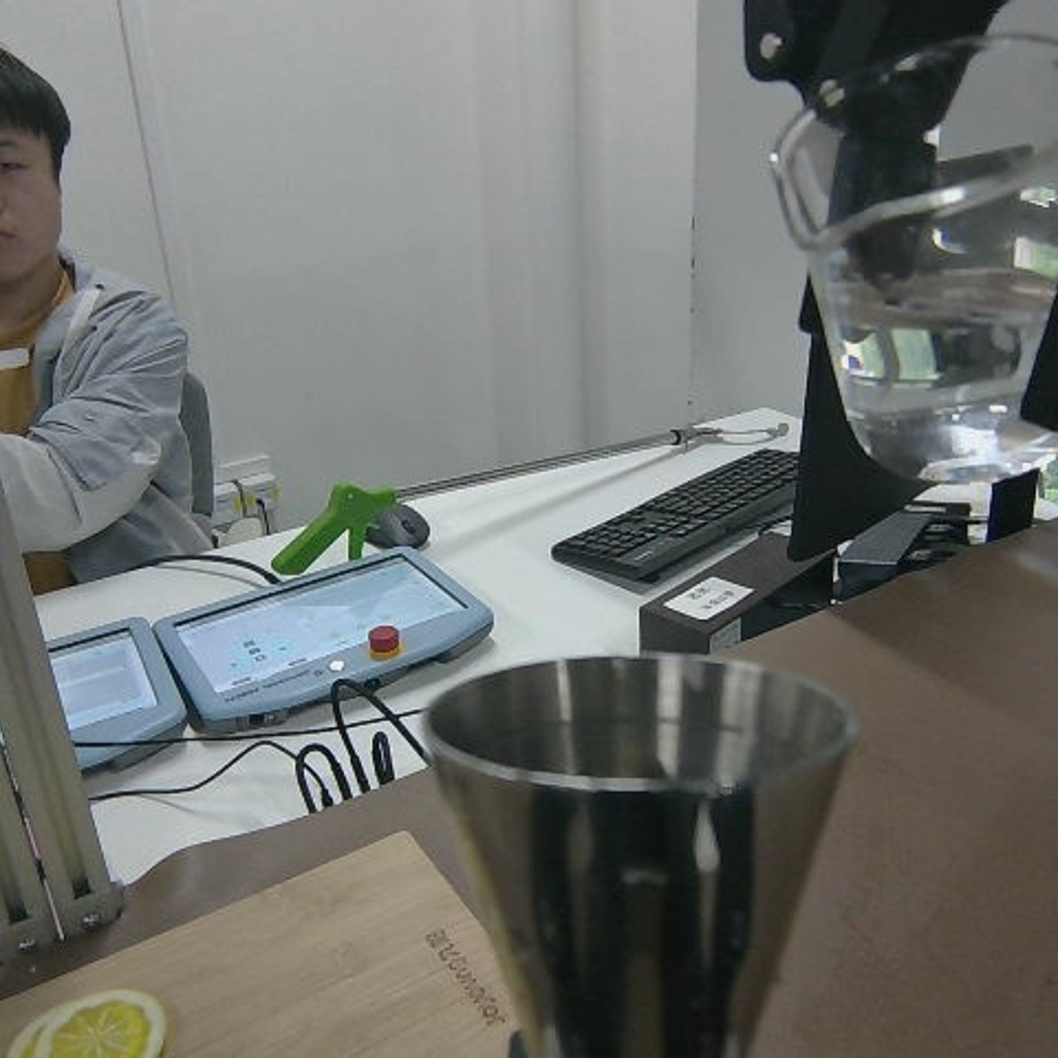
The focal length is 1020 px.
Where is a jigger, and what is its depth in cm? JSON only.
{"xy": [638, 799], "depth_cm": 9.6}
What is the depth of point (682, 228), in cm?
228.3
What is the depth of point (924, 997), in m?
0.511
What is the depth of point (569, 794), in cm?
9.6
